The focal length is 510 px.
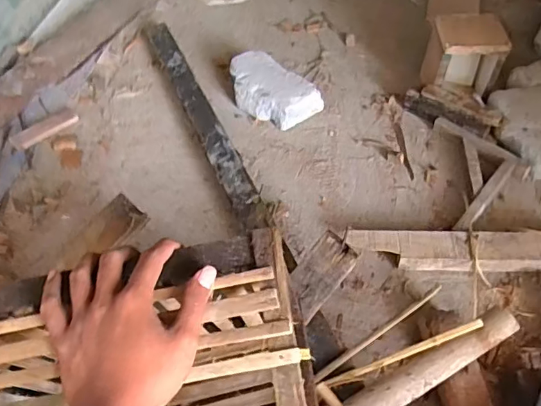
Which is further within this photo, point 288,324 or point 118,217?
point 118,217

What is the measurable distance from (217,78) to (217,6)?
0.289m

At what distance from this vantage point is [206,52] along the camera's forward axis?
126.1 centimetres

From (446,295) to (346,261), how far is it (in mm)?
213

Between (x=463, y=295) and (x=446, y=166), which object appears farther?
(x=446, y=166)

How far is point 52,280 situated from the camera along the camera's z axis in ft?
1.429

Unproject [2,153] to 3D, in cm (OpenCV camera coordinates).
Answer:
(-55.8, -10.3, 105.0)

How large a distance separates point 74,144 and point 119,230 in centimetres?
43.5

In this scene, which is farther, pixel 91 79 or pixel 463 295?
pixel 91 79

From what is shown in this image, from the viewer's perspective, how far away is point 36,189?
100.5 cm

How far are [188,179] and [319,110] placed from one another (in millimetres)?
332

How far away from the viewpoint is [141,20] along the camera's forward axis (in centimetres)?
133.4

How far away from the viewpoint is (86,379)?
37.1 cm

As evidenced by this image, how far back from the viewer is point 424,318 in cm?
79.0

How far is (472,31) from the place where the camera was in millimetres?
1016

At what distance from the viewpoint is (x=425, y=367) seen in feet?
2.273

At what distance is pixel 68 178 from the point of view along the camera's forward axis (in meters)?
1.031

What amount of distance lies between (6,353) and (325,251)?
0.456m

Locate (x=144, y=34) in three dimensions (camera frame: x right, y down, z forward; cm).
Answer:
(-31.9, -42.7, 128.6)

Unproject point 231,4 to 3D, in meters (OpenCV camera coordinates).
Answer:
(-0.103, -0.532, 1.366)

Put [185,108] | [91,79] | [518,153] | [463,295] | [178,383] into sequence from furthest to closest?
[91,79]
[185,108]
[518,153]
[463,295]
[178,383]

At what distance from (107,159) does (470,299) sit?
74.7 centimetres

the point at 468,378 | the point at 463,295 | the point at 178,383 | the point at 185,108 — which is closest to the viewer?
the point at 178,383
